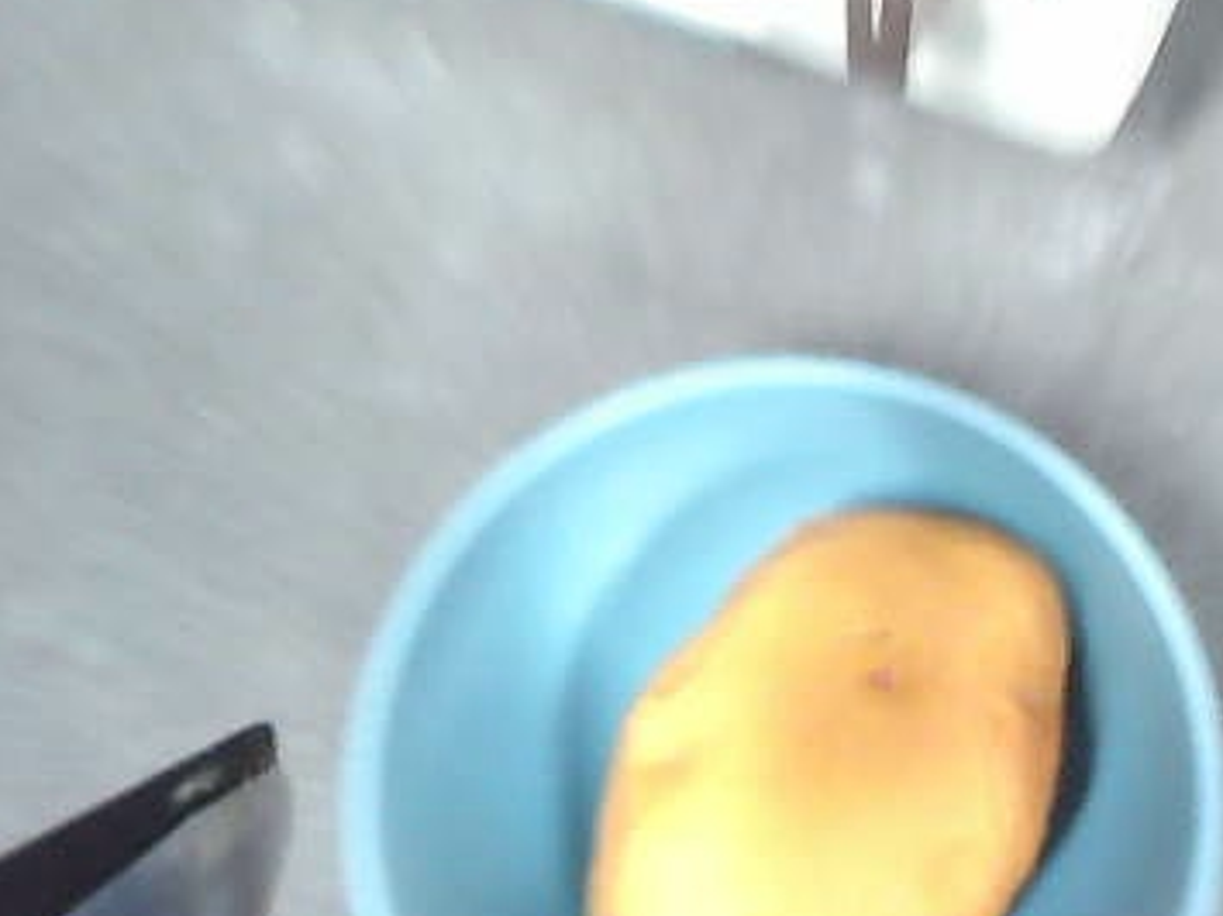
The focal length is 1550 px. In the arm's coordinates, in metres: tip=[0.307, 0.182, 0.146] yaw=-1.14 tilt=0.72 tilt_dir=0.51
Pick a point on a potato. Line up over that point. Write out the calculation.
Potato: at (831, 783)
Spot straight below the gripper: (817, 862)
Gap right in the image ≈ 0.002 m
Gap up in the image ≈ 0.010 m
Image right, in the arm's axes = (cos(yaw), sin(yaw)) = (cos(-1.14), sin(-1.14)) = (0.418, -0.909)
Image up, in the arm's axes = (-sin(yaw), cos(yaw)) = (0.909, 0.418)
Move = gap right · image right + gap up · image up = 0.002 · (0.418, -0.909) + 0.010 · (0.909, 0.418) = (0.010, 0.002) m
Target = tip + move = (0.307, 0.182) + (0.010, 0.002) = (0.317, 0.184) m
Distance to move = √(0.010² + 0.002²) = 0.010 m
Already lined up (within 0.02 m)? 0.010 < 0.02, so yes
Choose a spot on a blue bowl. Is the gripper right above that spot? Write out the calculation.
Blue bowl: at (608, 538)
Spot straight below the gripper: (817, 862)
Gap right in the image ≈ -0.035 m
Gap up in the image ≈ 0.053 m
Image right, in the arm's axes = (cos(yaw), sin(yaw)) = (cos(-1.14), sin(-1.14)) = (0.418, -0.909)
Image up, in the arm's axes = (-sin(yaw), cos(yaw)) = (0.909, 0.418)
Move = gap right · image right + gap up · image up = -0.035 · (0.418, -0.909) + 0.053 · (0.909, 0.418) = (0.034, 0.054) m
Target = tip + move = (0.307, 0.182) + (0.034, 0.054) = (0.341, 0.236) m
Distance to move = √(0.034² + 0.054²) = 0.064 m
Lined up (within 0.02 m)? 0.064 ≥ 0.02, so no
